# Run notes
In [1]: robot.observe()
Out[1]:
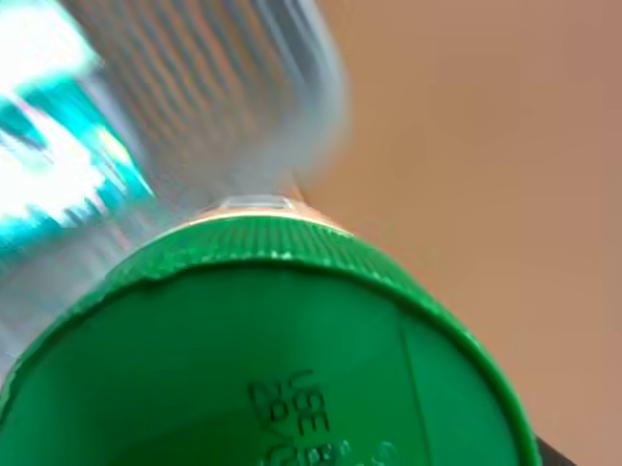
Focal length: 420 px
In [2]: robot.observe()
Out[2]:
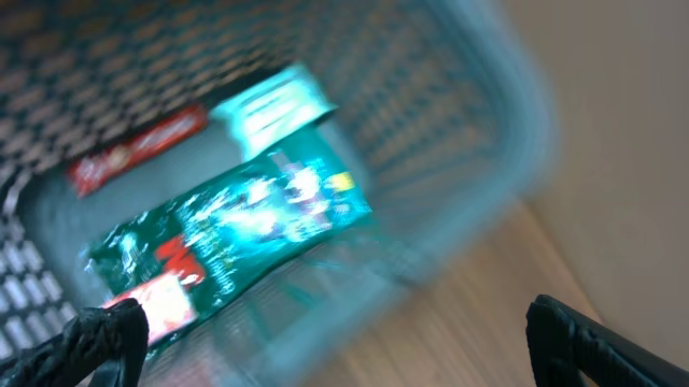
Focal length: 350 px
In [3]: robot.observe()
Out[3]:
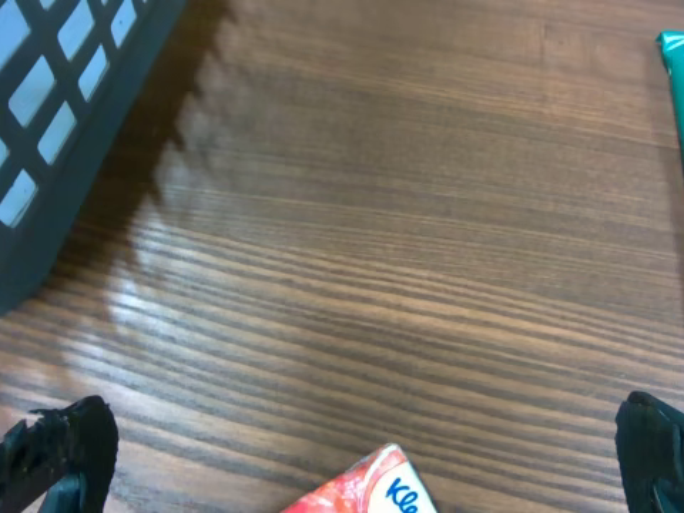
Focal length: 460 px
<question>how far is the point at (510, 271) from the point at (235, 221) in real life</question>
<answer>14.4 centimeters</answer>
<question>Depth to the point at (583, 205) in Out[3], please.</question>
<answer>25.2 centimeters</answer>
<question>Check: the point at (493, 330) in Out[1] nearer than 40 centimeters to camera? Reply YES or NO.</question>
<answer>NO</answer>
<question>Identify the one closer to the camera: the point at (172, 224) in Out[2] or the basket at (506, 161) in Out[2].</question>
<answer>the basket at (506, 161) in Out[2]</answer>
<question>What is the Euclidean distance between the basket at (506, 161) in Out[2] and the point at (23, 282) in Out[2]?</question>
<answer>41.2 centimeters</answer>
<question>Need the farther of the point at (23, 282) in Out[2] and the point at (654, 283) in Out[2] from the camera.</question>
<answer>the point at (654, 283) in Out[2]</answer>
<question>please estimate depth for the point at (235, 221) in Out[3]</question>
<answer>24.4 centimeters</answer>
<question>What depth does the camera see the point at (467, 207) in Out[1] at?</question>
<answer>56.4 centimeters</answer>
